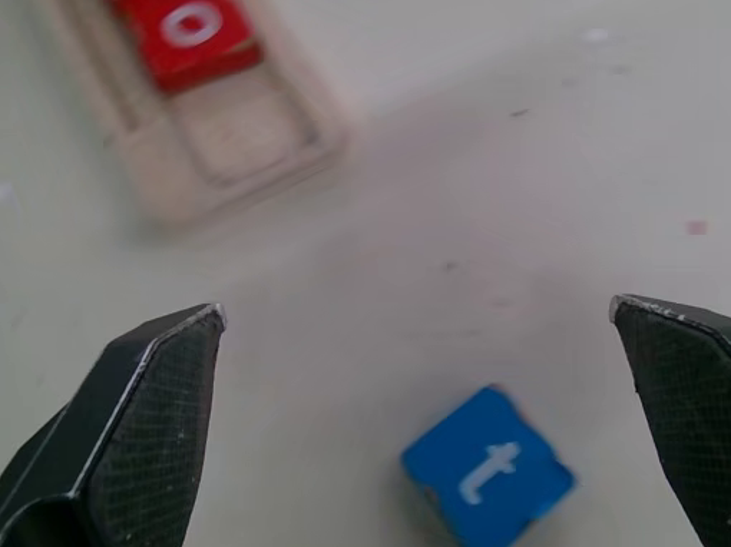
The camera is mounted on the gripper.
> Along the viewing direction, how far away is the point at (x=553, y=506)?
about 11.5 cm
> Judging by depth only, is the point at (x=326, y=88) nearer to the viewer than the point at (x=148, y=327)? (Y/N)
N
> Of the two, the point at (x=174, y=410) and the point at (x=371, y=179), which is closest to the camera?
the point at (x=174, y=410)
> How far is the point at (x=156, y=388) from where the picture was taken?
about 7.2 cm
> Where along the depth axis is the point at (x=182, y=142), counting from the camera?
about 16.3 cm
